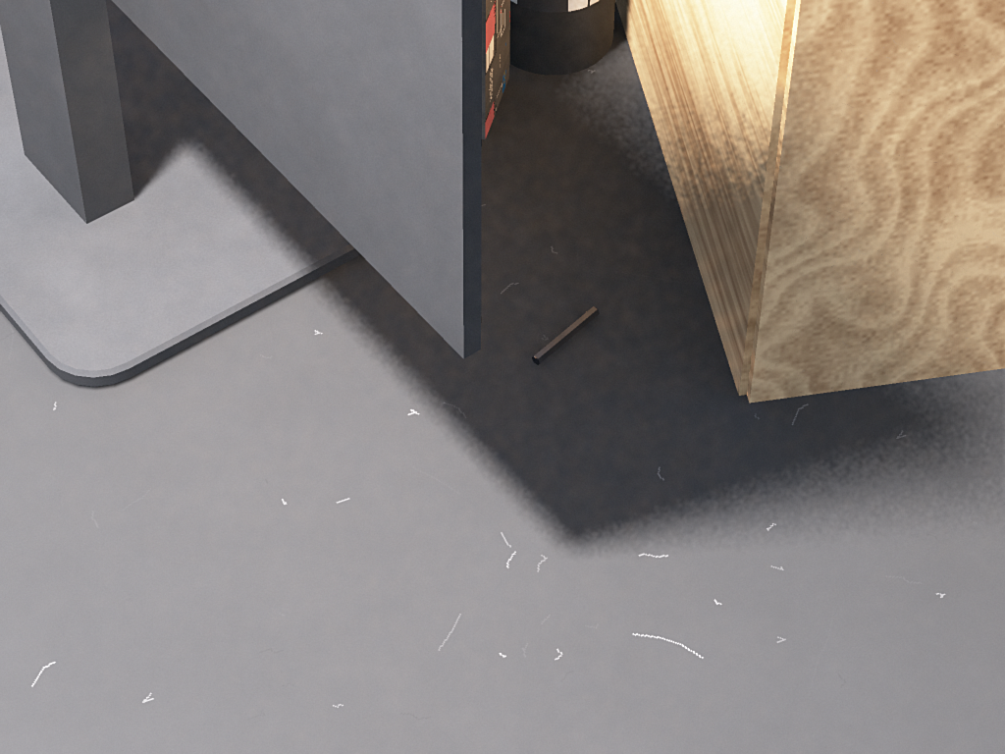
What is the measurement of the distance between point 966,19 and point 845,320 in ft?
0.541

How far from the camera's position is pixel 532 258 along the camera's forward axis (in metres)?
1.156

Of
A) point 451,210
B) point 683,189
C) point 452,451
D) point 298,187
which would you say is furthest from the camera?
point 683,189

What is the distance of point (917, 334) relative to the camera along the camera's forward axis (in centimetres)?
108.7

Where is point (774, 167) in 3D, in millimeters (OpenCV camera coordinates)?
(106, -82, 1001)

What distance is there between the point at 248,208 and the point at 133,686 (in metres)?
0.252

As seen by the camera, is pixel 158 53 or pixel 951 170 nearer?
pixel 951 170

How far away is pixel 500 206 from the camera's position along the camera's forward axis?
3.861 feet

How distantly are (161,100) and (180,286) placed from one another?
119mm

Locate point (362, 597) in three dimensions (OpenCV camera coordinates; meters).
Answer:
(-0.056, 0.089, 1.035)

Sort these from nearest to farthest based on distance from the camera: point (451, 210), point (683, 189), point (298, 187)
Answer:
point (451, 210) → point (298, 187) → point (683, 189)

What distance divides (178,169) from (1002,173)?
38.1 cm

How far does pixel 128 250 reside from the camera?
1.144m

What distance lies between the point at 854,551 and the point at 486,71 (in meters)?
0.286

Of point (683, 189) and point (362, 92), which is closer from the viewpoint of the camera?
point (362, 92)

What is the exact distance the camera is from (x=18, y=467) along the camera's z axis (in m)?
1.076

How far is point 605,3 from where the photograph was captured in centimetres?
121.5

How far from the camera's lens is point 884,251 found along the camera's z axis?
3.422ft

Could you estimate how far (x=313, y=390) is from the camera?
1105 mm

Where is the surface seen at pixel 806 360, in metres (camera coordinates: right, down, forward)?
(0.128, -0.007, 1.088)

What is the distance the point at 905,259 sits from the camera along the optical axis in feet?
3.442

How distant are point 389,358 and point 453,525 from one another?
0.312ft

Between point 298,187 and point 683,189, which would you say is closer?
point 298,187
